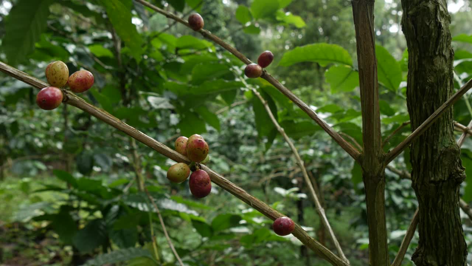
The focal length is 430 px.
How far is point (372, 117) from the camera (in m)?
0.243
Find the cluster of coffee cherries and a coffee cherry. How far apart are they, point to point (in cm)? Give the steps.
Cluster of coffee cherries: at (197, 158), depth: about 21.2 cm
Coffee cherry: at (200, 183), depth: about 21.0 cm
Gap in the image plane: about 1.2 cm
Depth gap = 21.2 - 21.0 = 0.2 cm
Distance = sqrt(gap in the image plane^2 + depth gap^2) = sqrt(1.2^2 + 0.2^2) = 1.2 cm
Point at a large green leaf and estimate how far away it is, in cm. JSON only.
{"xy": [120, 257], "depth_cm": 40.5}
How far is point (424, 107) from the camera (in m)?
0.267
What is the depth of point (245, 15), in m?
0.554
